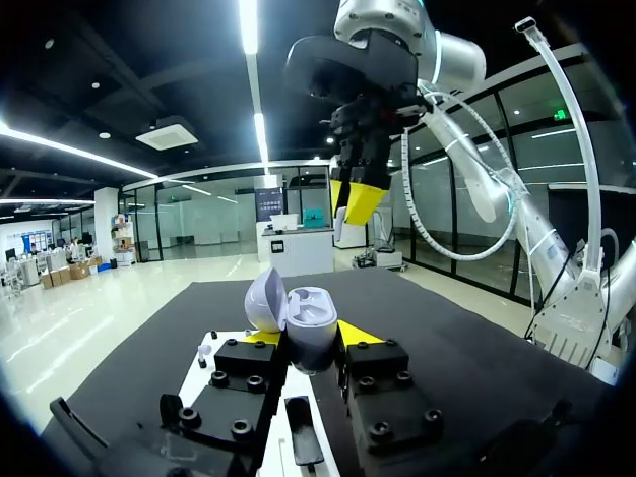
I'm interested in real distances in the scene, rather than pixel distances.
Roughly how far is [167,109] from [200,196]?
2.690 m

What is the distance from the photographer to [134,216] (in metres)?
4.172

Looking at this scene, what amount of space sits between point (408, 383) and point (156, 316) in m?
0.522

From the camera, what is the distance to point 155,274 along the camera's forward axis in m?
3.208

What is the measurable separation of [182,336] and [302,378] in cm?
24.4

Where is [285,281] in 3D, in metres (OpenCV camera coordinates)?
(-0.100, 0.132, 0.652)

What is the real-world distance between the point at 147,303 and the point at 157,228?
338.6 cm

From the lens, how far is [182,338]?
0.971ft

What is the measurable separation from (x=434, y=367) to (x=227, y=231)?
4.970 m

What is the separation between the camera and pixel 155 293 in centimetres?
218.8

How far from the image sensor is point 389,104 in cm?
13.7

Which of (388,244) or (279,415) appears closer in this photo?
(279,415)

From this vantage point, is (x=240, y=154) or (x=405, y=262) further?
(x=240, y=154)

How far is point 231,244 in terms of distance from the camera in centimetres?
461.0

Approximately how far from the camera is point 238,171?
4.606 m

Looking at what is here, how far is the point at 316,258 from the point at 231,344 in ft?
7.974

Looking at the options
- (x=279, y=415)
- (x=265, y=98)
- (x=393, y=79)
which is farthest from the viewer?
(x=265, y=98)

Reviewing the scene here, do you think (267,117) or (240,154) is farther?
(240,154)

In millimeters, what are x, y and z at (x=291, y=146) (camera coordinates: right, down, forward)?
(-574, -1957, 4268)

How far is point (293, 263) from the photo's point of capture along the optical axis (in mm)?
2450

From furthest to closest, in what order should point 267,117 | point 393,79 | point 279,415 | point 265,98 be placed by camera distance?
point 267,117 → point 265,98 → point 279,415 → point 393,79

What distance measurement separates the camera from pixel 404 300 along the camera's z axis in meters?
0.430

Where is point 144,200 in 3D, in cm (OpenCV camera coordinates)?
(-460.9, -102.9, 426.3)
